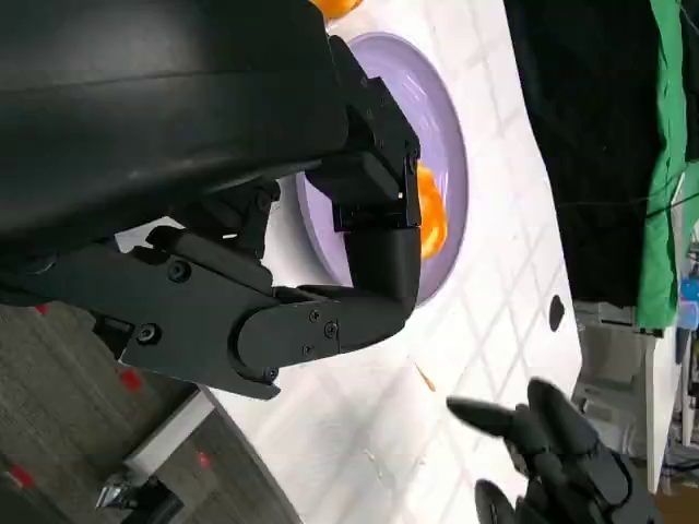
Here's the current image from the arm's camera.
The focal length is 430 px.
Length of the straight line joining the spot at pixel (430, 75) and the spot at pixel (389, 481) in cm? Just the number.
34.8
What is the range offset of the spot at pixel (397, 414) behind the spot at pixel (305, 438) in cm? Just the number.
7.6
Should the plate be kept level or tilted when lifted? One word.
Level
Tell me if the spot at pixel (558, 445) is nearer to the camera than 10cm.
no
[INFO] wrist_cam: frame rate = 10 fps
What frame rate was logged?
10 fps
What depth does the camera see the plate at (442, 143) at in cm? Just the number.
38.3
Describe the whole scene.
A large black robotic hand fills the left side, partly covering a purple plate with something orange on it. The plate sits on a white table, and another black robotic hand reaches in at the lower right. Beyond the table are black and green fabric and some cluttered furniture, with a dark wood-look floor at the lower left.
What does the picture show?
A black robotic gripper is over a white table, with a light purple plate holding something orange partly hidden behind it.
